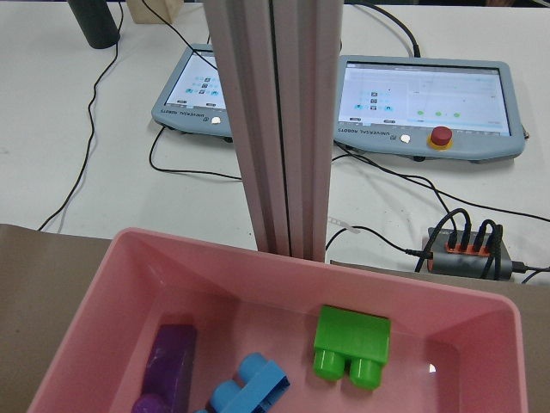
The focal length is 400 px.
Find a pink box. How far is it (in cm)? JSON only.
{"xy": [251, 301], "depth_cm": 40.3}
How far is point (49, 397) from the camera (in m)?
0.283
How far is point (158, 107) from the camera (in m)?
0.700
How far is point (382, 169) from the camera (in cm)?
60.3
